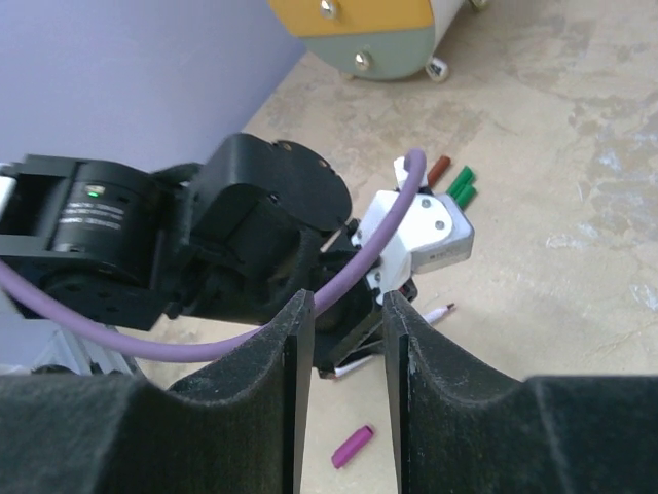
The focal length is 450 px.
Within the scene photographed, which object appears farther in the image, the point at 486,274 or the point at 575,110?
the point at 575,110

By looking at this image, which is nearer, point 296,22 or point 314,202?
point 314,202

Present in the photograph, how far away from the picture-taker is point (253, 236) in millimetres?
220

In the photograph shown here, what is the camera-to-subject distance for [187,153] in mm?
739

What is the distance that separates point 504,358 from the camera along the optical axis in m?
0.347

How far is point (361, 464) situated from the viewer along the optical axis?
0.367m

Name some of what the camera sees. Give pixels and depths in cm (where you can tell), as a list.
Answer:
- purple cable (217, 345)
- dark red cap (438, 168): 46.6 cm

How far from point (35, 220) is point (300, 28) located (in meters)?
0.447

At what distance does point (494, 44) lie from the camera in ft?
1.725

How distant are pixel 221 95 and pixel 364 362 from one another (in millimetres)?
526

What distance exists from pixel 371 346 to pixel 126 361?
39.5 centimetres

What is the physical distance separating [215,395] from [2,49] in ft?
2.185

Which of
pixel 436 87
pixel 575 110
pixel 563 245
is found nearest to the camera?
pixel 563 245

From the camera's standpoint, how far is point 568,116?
16.63 inches

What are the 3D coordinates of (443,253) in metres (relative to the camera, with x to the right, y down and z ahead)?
(0.070, 0.004, 0.269)

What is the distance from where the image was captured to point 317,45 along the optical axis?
1.900ft

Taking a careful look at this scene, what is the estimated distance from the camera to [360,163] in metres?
0.548

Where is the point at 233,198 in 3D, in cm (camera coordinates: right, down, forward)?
(-4.3, -2.2, 20.3)
